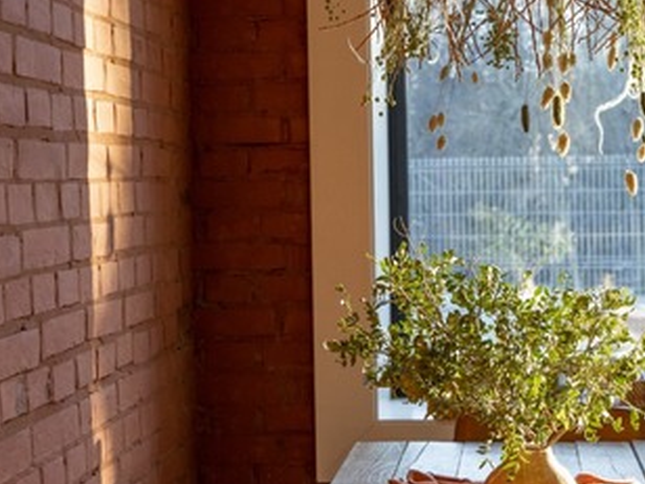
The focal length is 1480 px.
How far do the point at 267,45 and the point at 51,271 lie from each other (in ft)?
3.99

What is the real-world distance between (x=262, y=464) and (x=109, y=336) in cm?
87

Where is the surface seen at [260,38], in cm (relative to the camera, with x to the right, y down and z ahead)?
(-16, -52, 379)

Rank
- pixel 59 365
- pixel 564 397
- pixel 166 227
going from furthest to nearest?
pixel 166 227 > pixel 59 365 > pixel 564 397

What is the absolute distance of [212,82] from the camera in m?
3.81

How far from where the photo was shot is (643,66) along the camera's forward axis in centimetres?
231

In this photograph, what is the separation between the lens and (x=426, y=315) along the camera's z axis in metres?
2.28

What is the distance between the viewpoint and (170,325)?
142 inches

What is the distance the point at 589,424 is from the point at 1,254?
102cm

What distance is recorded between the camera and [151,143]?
11.3ft

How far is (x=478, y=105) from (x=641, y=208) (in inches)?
20.5

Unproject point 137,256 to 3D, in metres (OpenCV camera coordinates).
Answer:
(-0.42, 0.03, 3.32)

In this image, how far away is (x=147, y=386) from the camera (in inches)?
134

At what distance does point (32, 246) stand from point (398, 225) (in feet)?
4.63

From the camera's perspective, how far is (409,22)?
244 centimetres

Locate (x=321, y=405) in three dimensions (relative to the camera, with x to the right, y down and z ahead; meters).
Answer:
(0.00, 0.41, 3.76)

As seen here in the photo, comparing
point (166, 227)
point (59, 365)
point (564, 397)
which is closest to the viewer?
point (564, 397)

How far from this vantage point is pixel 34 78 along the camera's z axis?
8.79 ft

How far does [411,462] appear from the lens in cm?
304

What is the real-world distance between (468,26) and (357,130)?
1307 millimetres

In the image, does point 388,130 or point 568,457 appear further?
point 388,130

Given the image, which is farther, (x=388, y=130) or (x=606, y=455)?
(x=388, y=130)

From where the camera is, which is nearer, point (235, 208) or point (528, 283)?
point (528, 283)
